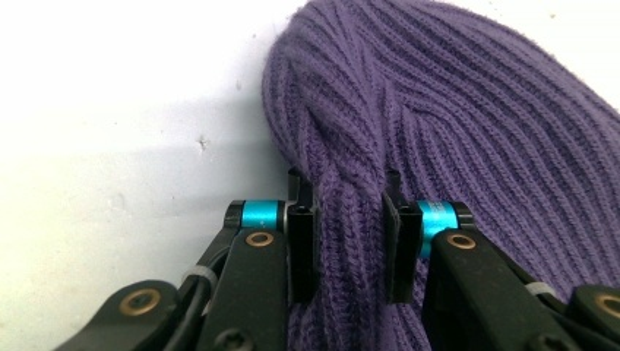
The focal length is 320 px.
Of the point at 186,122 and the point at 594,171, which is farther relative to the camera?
the point at 186,122

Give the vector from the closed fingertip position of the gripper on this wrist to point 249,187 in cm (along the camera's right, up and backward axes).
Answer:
(-3.1, 0.3, 0.0)

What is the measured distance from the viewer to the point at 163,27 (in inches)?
5.05

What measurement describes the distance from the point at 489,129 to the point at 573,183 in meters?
0.03

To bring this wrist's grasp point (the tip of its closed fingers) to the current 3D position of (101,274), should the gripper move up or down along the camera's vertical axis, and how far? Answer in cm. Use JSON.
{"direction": "down", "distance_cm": 2.3}

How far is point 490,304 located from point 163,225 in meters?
0.09

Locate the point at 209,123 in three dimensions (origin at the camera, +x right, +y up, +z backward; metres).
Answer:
(-0.038, 0.019, -0.119)

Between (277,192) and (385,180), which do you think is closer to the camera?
(385,180)

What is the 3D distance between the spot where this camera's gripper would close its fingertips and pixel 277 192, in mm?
22

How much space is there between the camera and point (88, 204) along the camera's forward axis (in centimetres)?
10.1

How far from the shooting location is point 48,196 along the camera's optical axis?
10.0cm

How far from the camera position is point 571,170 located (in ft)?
0.30

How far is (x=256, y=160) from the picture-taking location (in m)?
0.12

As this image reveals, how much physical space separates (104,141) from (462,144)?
0.12 meters

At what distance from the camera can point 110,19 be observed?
12.4 cm

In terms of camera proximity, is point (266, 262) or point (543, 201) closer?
point (266, 262)

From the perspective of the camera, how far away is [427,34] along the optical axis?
0.322 ft

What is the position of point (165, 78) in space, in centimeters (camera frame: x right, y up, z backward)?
(-5.5, 3.7, -12.1)

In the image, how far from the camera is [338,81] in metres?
0.09

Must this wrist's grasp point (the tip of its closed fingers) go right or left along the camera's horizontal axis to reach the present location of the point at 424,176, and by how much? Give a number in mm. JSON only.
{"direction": "right", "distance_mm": 23}

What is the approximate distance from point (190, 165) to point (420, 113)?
0.08 metres

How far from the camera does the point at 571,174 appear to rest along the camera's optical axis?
0.302 feet

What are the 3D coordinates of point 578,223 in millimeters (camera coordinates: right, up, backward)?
(78, -14, -91)

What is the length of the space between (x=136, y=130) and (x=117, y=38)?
0.04 meters

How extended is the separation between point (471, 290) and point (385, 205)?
1.13 inches
